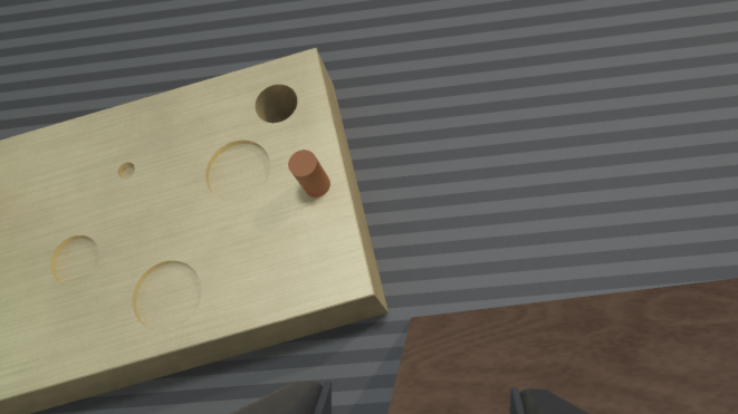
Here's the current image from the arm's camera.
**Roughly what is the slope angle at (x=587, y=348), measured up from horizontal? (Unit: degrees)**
60 degrees

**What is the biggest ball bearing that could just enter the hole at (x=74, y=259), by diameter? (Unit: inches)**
0.8 inches

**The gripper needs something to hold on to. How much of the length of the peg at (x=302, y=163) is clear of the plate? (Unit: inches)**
0.8 inches

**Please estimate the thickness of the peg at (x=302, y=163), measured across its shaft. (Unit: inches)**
0.4 inches

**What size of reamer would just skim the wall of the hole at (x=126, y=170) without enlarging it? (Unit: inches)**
0.3 inches

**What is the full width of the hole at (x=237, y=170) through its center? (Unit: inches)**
1.1 inches

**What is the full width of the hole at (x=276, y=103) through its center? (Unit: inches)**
0.7 inches

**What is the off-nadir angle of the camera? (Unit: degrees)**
24 degrees

